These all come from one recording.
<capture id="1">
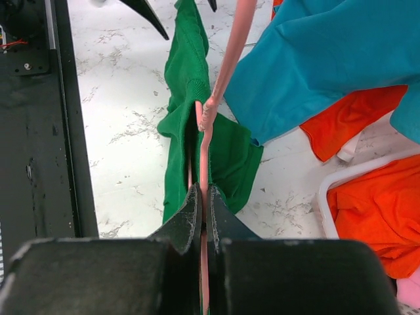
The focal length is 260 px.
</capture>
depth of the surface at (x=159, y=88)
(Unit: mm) approximately 496 mm
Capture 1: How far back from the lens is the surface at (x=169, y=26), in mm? approximately 524 mm
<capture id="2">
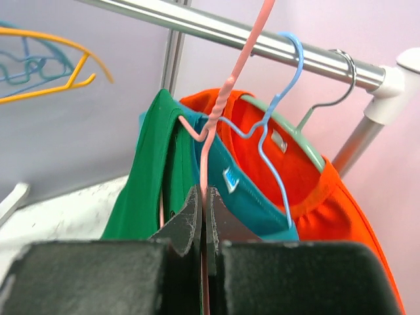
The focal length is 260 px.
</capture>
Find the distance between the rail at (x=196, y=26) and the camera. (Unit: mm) approximately 203 mm
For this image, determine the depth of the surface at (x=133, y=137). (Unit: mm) approximately 784 mm
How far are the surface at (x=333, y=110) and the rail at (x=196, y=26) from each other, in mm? approximately 303 mm
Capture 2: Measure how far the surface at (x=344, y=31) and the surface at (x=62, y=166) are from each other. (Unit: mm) approximately 704 mm
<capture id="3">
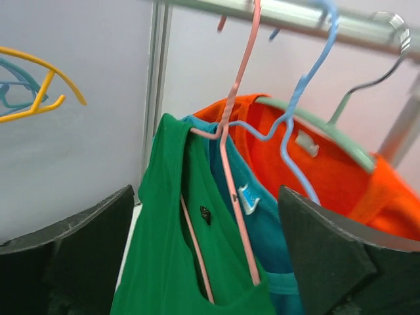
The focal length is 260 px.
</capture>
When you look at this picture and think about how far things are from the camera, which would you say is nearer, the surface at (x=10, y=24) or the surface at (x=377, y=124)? the surface at (x=377, y=124)
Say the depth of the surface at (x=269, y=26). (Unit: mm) approximately 168 mm
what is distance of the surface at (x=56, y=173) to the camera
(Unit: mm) approximately 575 mm
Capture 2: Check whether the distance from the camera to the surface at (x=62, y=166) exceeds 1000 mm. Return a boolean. false
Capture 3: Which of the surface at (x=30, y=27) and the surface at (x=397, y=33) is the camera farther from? the surface at (x=30, y=27)
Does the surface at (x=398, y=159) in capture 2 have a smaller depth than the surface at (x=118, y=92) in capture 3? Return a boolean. true
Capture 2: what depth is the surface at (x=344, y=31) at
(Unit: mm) approximately 376 mm
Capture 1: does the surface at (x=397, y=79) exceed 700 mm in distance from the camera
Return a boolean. false
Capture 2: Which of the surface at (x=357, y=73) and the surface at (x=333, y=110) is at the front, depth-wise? the surface at (x=357, y=73)
